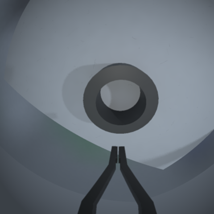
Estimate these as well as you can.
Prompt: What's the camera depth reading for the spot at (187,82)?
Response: 16.2 cm

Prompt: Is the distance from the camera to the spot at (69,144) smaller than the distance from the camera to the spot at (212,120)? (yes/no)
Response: no

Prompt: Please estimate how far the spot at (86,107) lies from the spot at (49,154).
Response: 202.9 cm

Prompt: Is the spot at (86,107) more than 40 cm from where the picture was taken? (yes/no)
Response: no

